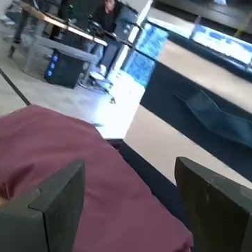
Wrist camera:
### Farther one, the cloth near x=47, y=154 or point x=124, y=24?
The more distant is point x=124, y=24.

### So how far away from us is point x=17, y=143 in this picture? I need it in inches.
It's about 9.8in away.

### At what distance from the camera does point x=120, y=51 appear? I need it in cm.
478.2cm, roughly.

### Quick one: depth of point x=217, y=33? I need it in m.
It's roughly 4.535m from the lens.

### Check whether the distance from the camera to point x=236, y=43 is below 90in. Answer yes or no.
no

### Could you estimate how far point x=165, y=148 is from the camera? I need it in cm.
31.1cm.

